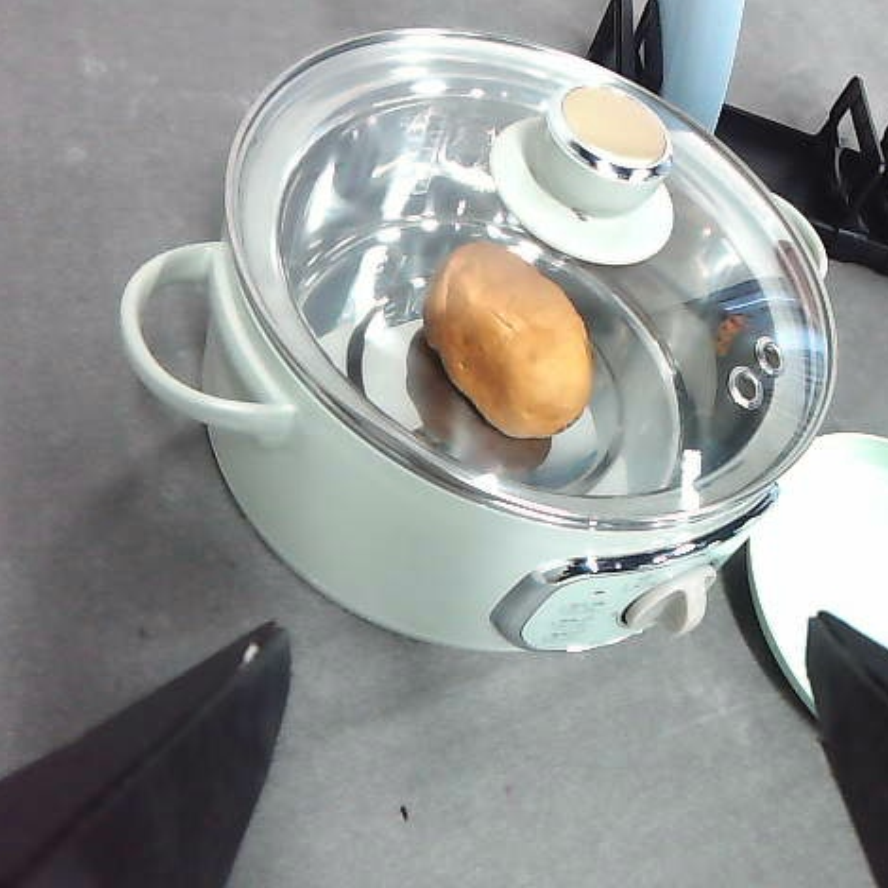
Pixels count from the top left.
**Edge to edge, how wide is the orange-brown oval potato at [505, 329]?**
Approx. 8.6 centimetres

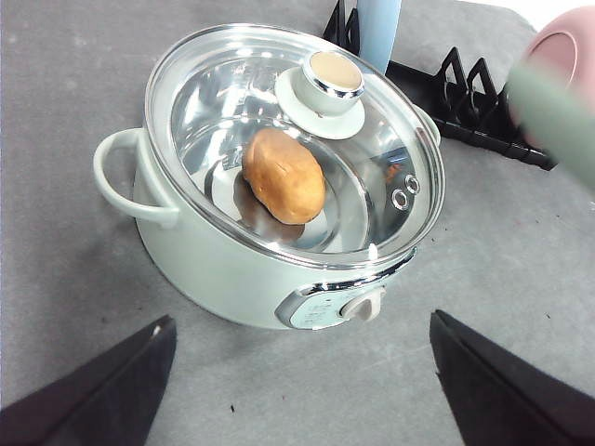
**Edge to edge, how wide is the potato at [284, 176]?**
Approx. 8.6 centimetres

